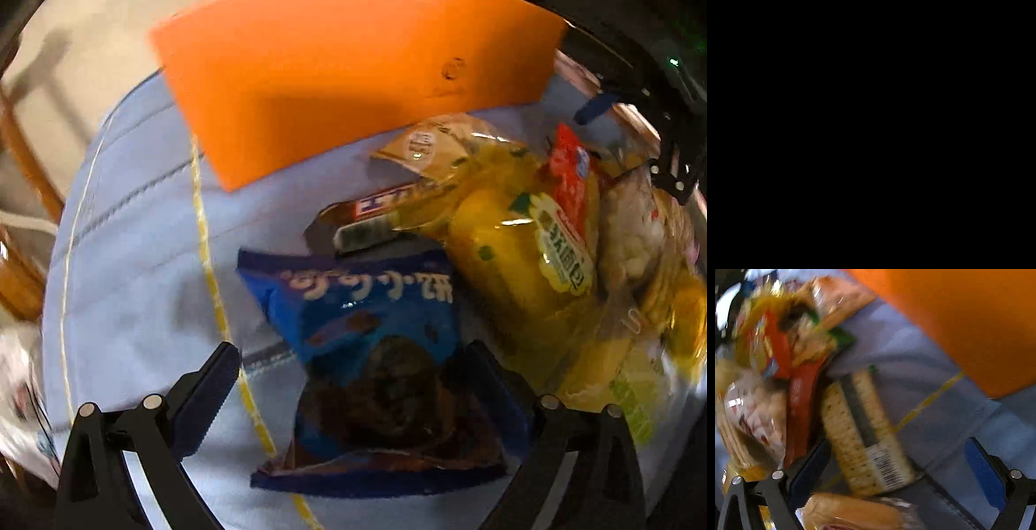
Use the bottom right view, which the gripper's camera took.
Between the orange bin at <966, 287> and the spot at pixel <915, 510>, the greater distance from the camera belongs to the spot at pixel <915, 510>.
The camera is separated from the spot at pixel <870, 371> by 128 mm.
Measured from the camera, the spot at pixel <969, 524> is 94 mm away.
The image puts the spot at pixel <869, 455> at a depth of 113 mm.
